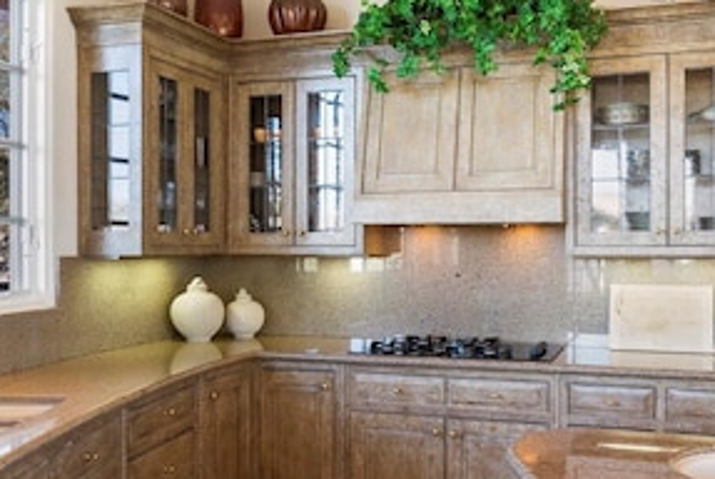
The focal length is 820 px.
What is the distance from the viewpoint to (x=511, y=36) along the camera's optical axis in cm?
356

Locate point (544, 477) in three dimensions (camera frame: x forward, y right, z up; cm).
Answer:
(172, 39, -50)

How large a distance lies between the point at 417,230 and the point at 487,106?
79cm

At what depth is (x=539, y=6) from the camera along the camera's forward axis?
11.3 ft

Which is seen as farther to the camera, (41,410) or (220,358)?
(220,358)

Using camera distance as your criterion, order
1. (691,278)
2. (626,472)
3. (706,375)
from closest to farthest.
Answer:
(626,472)
(706,375)
(691,278)

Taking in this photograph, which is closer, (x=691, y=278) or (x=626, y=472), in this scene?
(x=626, y=472)

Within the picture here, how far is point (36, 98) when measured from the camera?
3403mm

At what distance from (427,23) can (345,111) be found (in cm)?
63

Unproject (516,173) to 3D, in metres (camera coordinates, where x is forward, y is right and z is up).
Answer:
(3.65, 0.72, 0.30)

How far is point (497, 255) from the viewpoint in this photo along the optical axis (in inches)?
160

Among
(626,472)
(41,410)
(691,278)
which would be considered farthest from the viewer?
(691,278)

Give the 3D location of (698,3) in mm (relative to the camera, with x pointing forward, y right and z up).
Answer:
(3400, 1436, 989)

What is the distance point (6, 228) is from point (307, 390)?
1461mm

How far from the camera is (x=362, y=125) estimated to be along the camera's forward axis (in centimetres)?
392

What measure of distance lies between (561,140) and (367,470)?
5.59 ft

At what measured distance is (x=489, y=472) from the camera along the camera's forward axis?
3.50m

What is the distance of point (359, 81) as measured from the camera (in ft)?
12.9

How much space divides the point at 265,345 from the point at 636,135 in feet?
6.58

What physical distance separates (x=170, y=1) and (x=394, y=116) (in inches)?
45.4

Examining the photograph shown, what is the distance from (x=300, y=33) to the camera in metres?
4.04

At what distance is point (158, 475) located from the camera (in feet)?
10.1
